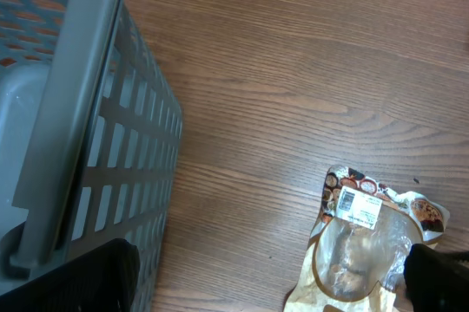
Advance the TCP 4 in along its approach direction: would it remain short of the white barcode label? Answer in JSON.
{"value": true}

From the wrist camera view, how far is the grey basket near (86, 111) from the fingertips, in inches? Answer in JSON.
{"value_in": 3.5}

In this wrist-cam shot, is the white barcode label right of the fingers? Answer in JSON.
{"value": true}

